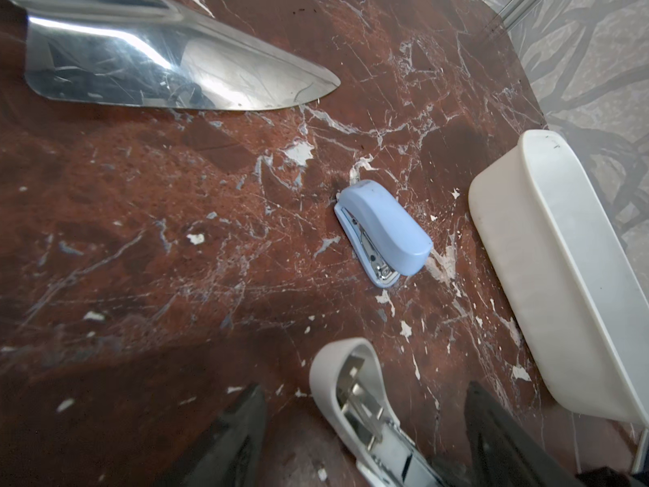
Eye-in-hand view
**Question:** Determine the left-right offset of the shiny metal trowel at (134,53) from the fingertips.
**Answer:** 9.5 cm left

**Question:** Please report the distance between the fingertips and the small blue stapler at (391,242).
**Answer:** 7.5 cm

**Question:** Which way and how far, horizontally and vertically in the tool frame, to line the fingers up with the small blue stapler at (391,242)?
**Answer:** 1.6 cm right / 2.1 cm up

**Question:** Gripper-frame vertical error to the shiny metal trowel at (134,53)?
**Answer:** 10.2 cm up

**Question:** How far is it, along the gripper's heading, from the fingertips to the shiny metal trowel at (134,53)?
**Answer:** 7.5 cm

